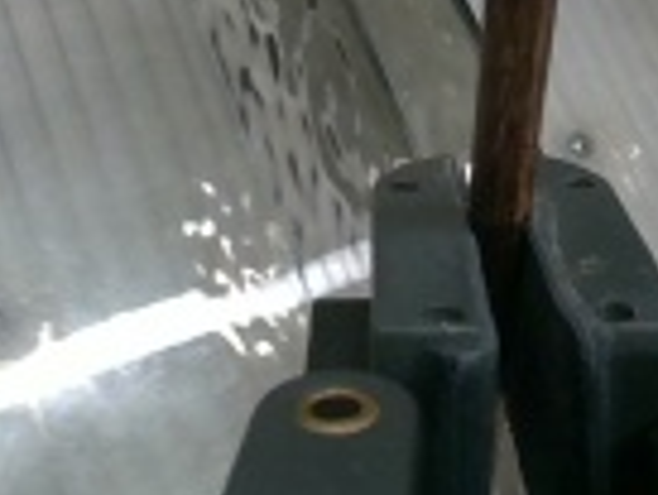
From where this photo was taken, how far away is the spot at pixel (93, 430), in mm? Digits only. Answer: 236
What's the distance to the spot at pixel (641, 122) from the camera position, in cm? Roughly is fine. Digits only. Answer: 32
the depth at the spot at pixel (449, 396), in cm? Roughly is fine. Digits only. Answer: 8
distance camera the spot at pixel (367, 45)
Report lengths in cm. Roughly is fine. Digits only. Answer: 21
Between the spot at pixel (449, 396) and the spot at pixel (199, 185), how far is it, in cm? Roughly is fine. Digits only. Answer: 19
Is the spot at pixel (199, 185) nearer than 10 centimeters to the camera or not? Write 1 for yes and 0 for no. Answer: 0
